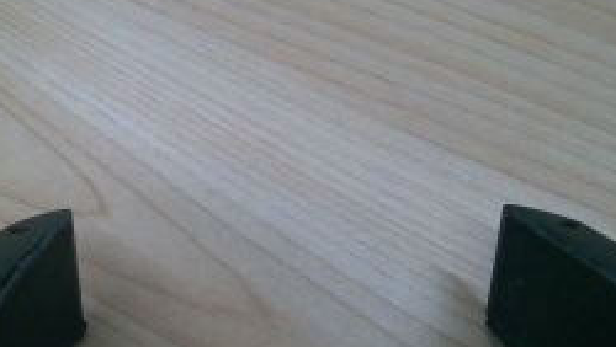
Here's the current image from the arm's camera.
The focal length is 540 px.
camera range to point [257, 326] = 100 millimetres
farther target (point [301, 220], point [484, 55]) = Point [484, 55]
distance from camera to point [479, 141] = 129 millimetres
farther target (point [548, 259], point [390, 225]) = Point [390, 225]
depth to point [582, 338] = 72 millimetres
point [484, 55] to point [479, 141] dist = 28 millimetres
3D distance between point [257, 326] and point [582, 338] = 53 millimetres
